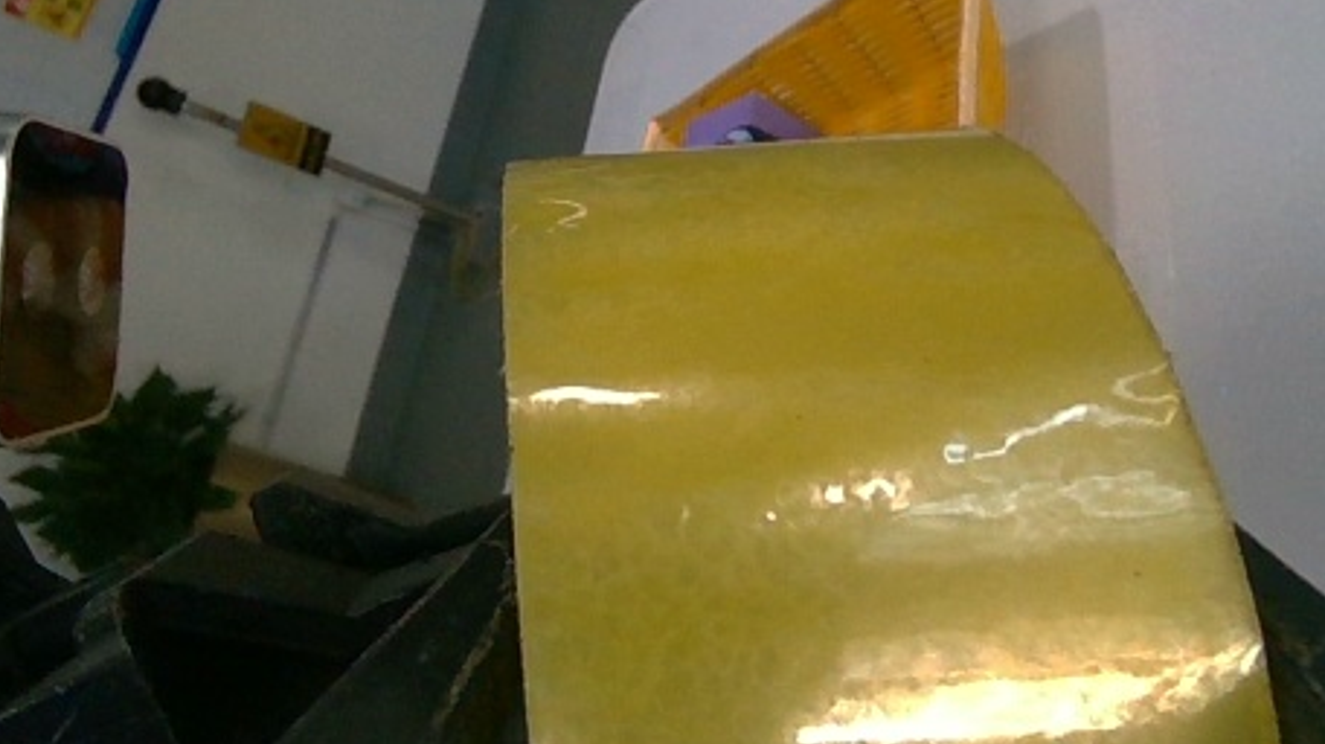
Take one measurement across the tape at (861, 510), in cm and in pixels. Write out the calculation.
True size ≈ 4.7 cm
Opposite edges: (518, 574), (1234, 530)
Apparent size = √((1234 - 518)² + (574 - 530)²) = 717 px
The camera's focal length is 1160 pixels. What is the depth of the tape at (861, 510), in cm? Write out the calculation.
Distance = focal length × true size / apparent size = 1160 × 4.7 / 717 = 7.6 cm
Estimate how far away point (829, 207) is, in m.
0.093
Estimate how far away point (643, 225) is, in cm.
9.1
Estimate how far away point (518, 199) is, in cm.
9.3
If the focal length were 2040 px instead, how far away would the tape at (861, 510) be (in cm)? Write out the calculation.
Distance = focal length × true size / apparent size = 2040 × 4.7 / 717 = 13.4 cm
